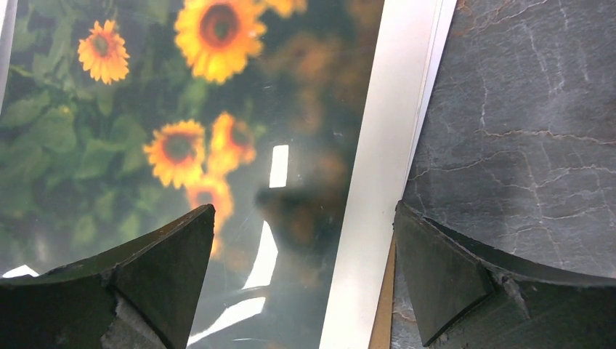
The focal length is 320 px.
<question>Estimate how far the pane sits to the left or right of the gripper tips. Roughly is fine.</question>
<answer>Left by 3 in</answer>
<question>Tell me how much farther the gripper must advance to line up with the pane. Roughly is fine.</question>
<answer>3 in</answer>
